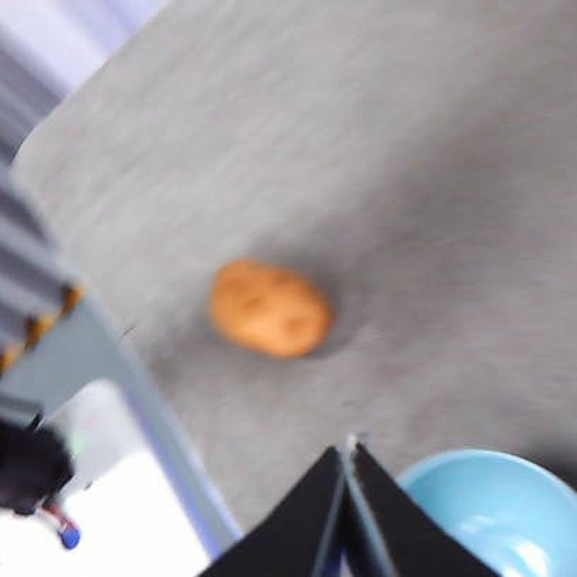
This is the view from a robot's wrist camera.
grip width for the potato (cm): 6.0
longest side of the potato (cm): 9.0
